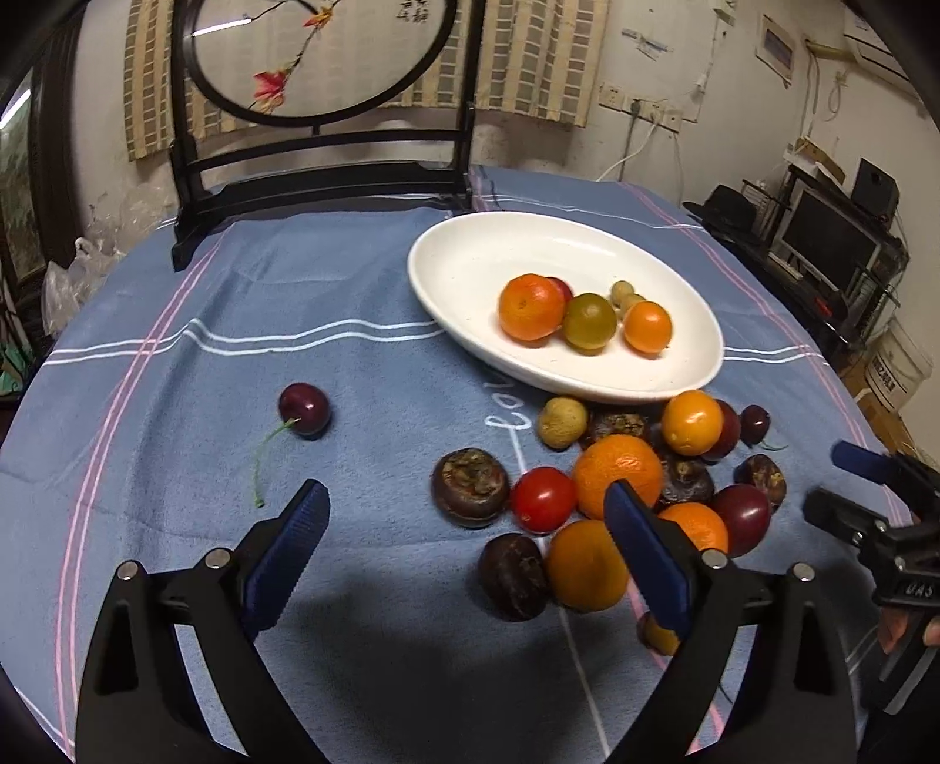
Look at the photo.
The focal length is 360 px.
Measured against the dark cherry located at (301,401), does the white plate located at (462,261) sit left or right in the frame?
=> right
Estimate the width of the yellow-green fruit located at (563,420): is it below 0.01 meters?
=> nope
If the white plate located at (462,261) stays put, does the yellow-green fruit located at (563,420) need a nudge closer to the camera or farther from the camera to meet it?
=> farther
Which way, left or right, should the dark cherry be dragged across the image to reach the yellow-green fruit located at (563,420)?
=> right
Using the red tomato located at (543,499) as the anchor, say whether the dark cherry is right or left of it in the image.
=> left
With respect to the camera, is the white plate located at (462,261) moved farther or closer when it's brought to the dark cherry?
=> closer
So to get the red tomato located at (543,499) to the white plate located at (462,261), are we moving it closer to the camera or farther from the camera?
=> farther
